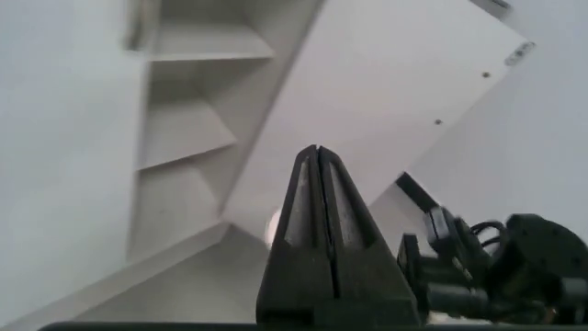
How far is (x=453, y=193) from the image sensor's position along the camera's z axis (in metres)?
1.110

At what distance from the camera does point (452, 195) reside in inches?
43.85
